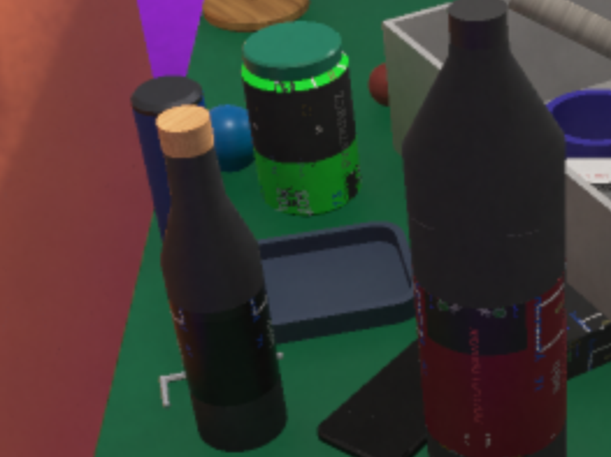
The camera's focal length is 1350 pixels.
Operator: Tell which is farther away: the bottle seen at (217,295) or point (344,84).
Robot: point (344,84)
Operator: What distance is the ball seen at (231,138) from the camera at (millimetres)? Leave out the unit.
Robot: 1143
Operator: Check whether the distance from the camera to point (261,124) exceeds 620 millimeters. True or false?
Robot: true
